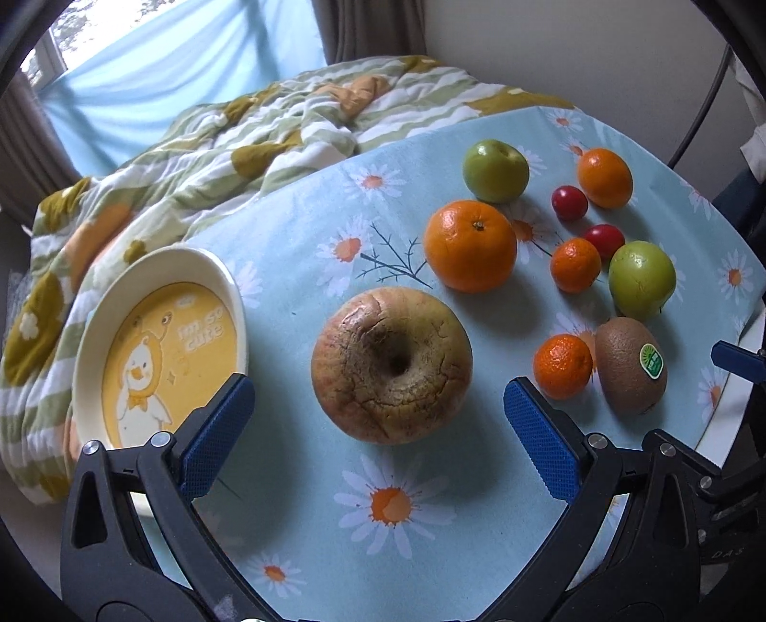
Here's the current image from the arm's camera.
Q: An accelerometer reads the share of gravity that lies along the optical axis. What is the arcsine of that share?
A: 63 degrees
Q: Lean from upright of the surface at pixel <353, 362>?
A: 76 degrees
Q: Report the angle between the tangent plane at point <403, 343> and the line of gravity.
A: 55 degrees
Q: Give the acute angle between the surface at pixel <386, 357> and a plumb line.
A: 52 degrees
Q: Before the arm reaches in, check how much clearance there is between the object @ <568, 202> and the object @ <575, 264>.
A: 4.7 cm
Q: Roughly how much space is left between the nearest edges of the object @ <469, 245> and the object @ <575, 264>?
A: 3.2 cm
